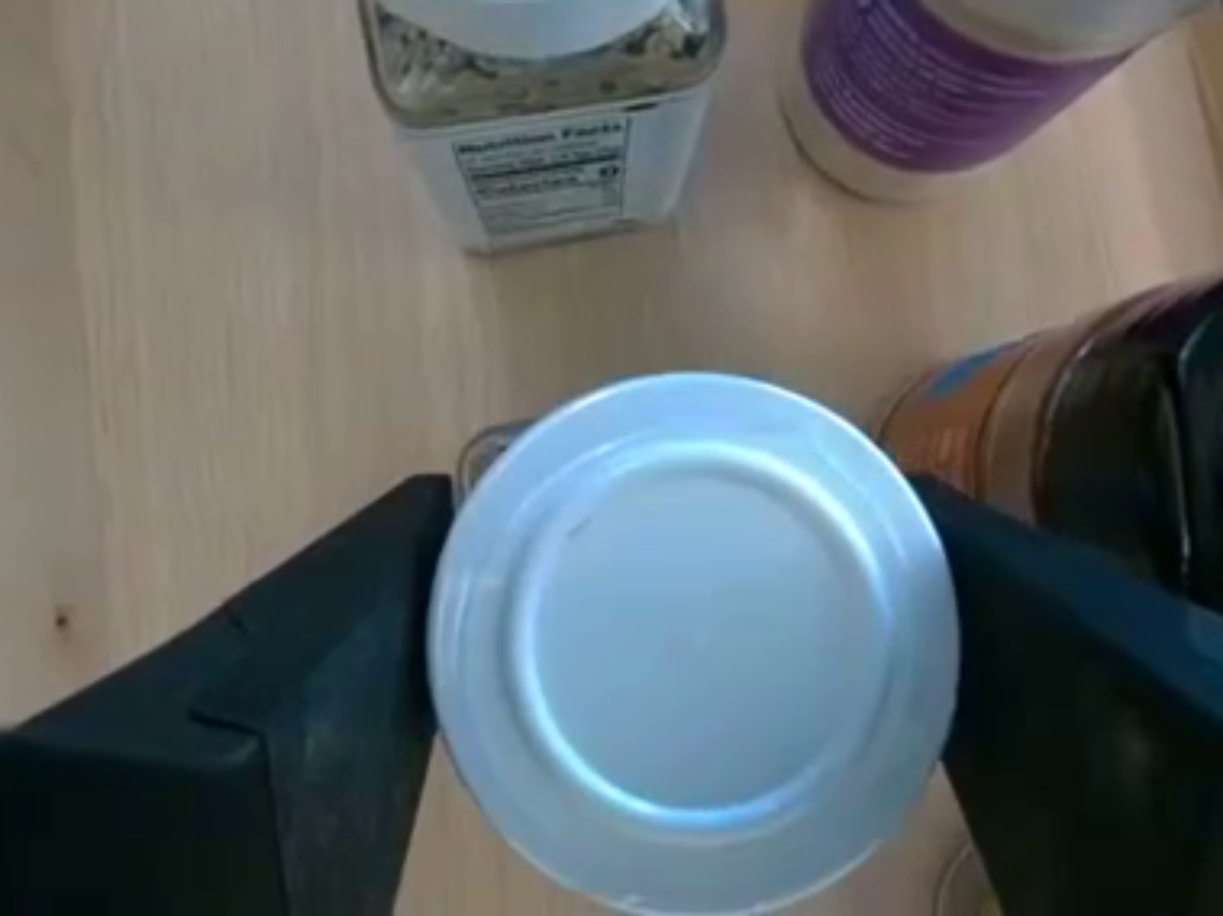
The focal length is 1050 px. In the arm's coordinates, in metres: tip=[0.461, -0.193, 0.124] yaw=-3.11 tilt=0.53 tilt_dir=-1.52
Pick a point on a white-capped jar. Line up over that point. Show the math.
White-capped jar: at (695, 643)
Where the gripper would land: (678, 515)
Gap right in the image ≈ 0.000 m
Gap up in the image ≈ -0.010 m
Image right, in the arm's axes = (cos(yaw), sin(yaw)) = (cos(-3.11), sin(-3.11)) = (-1.000, -0.032)
Image up, in the arm's axes = (-sin(yaw), cos(yaw)) = (0.032, -1.000)
Move = gap right * image right + gap up * image up = 0.000 * (-1.000, -0.032) + (-0.010) * (0.032, -1.000) = (0.000, 0.010) m
Goal = tip + move = (0.461, -0.193) + (0.000, 0.010) = (0.461, -0.183) m
Distance to move = sqrt(0.000^2 + 0.010^2) = 0.010 m
Lined up to begin with (within 0.02 m)? 0.010 < 0.02, so yes
